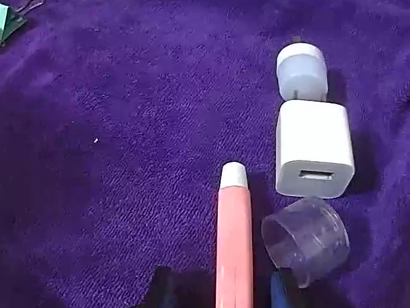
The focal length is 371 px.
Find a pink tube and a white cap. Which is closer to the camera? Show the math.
Pink tube: pixel (233, 281), depth ≈ 11.4 cm
White cap: pixel (300, 70), depth ≈ 15.2 cm
Depths: 11.4 < 15.2
Answer: pink tube
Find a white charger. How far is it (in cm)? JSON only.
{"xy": [312, 149], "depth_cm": 12.5}
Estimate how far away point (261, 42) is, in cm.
18.7
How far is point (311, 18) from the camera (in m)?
0.176
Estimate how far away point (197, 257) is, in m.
0.133
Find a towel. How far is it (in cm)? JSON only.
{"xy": [126, 135], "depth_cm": 16.1}
